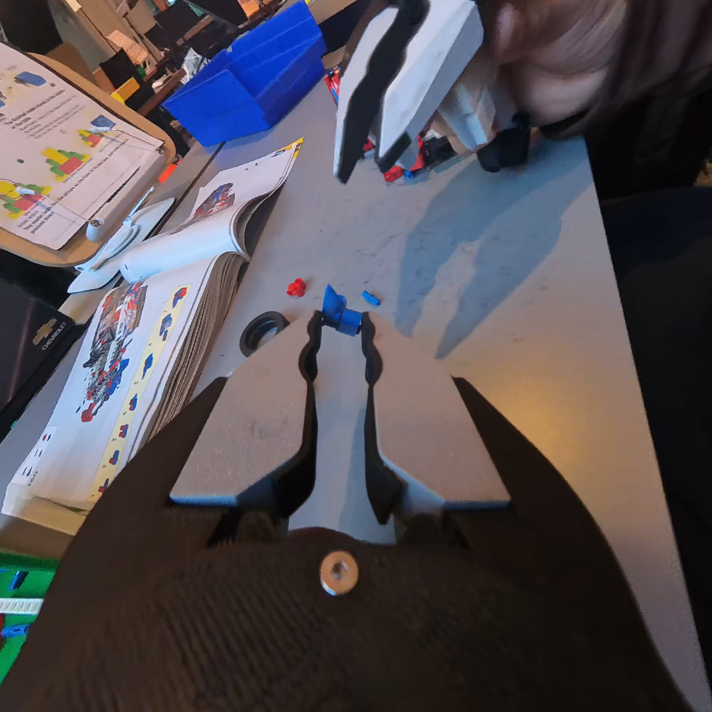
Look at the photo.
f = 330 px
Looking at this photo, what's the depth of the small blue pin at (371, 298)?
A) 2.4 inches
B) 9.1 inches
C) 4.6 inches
B
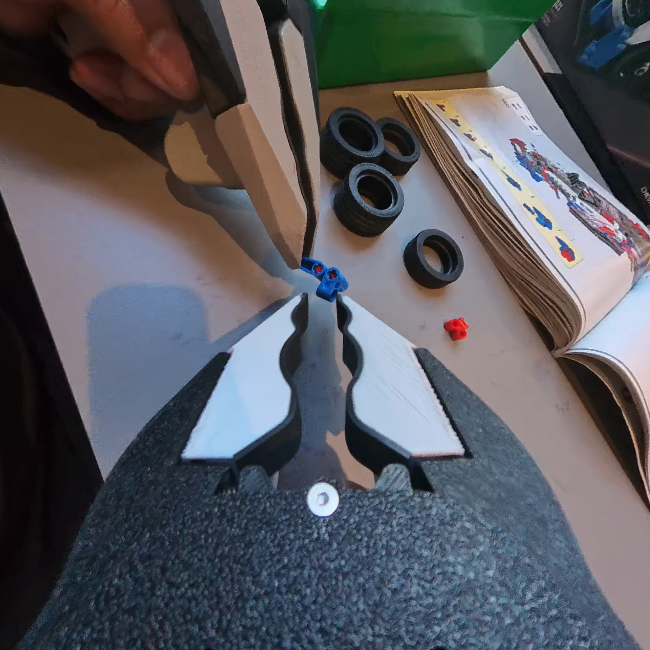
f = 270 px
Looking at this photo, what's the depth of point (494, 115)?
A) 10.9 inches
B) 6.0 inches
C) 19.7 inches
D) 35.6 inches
A
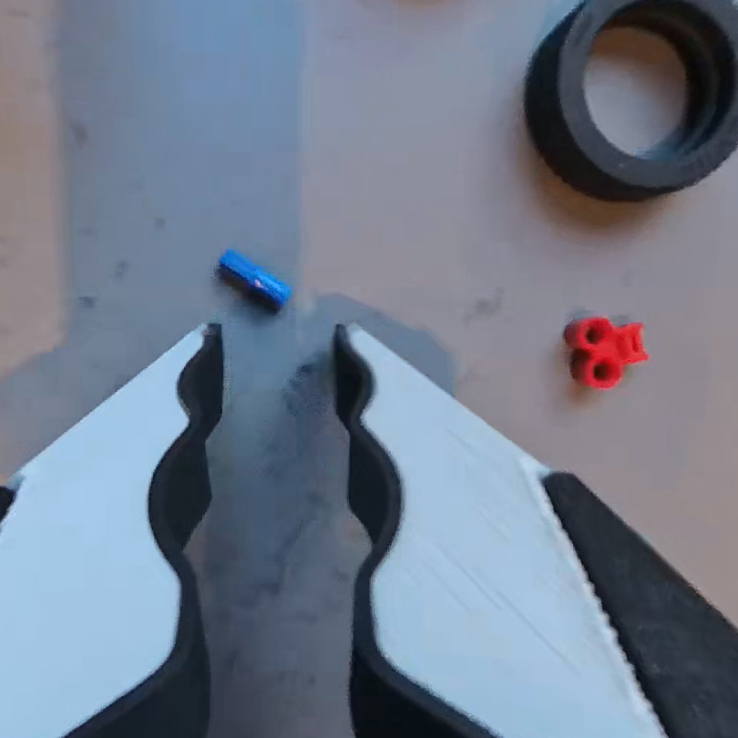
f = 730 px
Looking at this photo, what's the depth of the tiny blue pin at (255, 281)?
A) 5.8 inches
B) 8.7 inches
A
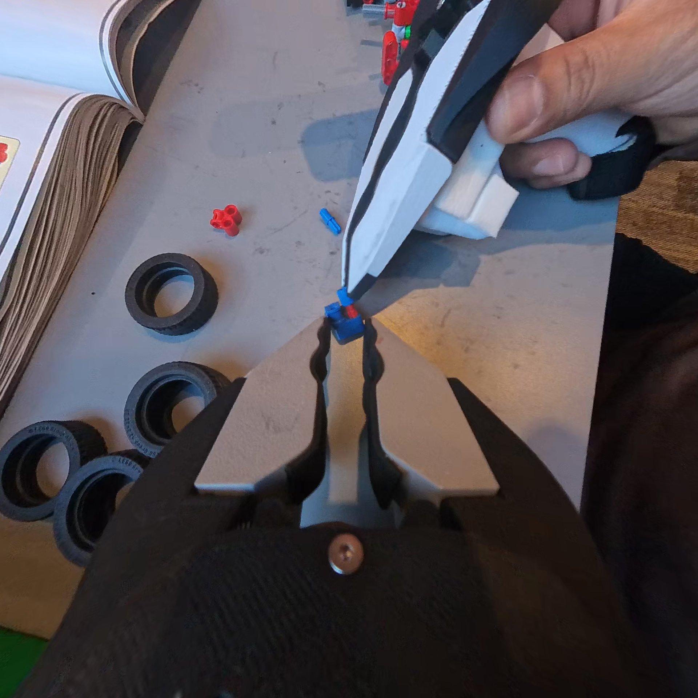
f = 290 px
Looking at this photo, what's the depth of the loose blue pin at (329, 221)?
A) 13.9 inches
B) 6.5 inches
B
